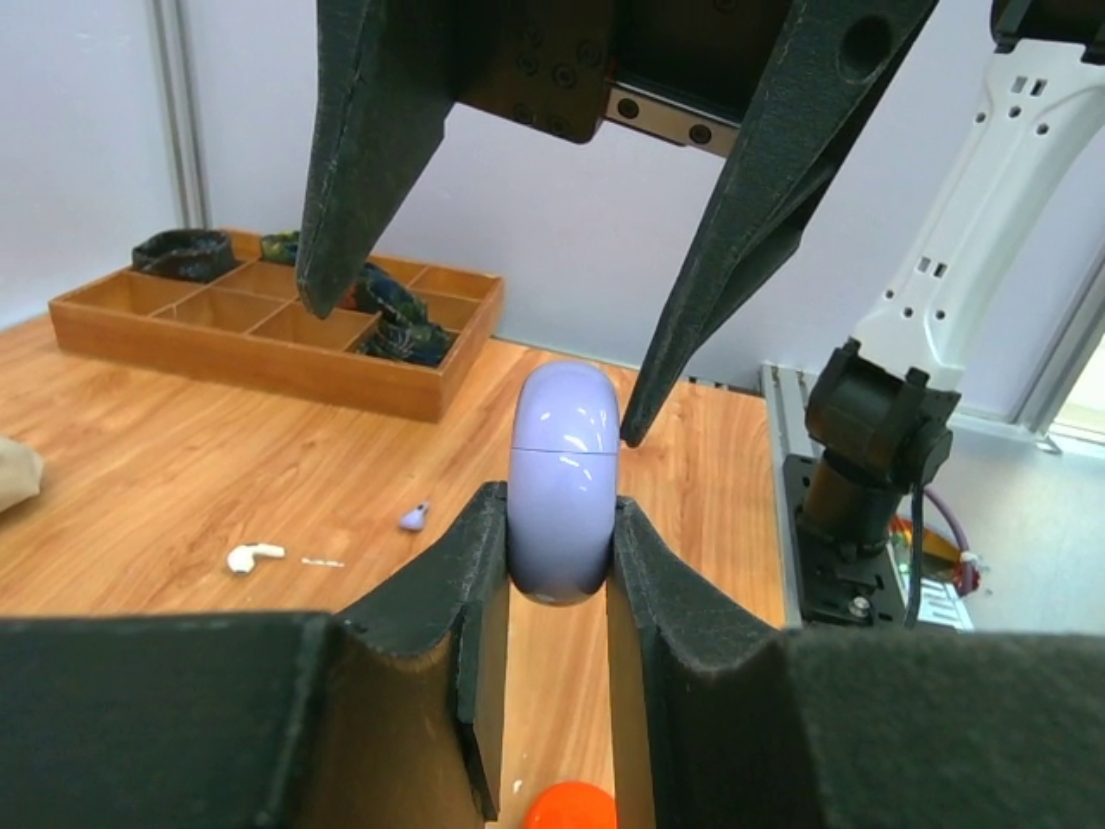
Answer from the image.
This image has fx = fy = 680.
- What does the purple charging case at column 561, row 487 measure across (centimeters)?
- about 1.9 cm
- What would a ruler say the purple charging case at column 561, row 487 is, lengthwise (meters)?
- about 0.046 m
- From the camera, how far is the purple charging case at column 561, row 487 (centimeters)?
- about 11.7 cm
